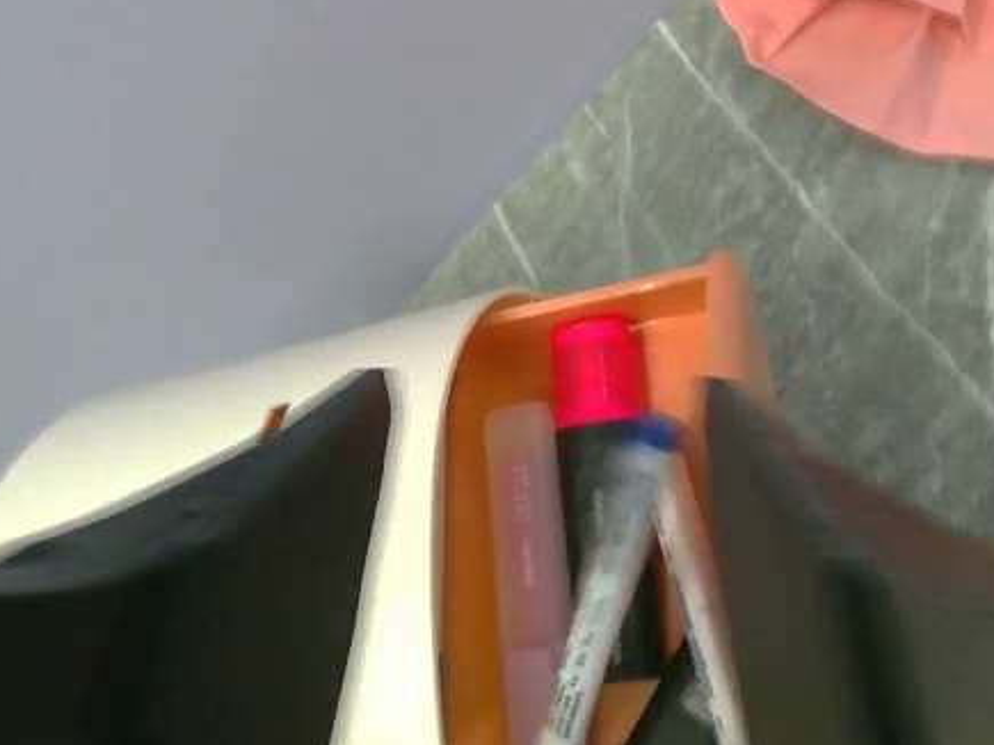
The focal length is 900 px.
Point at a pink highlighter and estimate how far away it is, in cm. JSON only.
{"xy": [531, 572], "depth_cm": 26.5}
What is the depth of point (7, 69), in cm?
31.8
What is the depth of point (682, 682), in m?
0.24
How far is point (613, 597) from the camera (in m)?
0.25
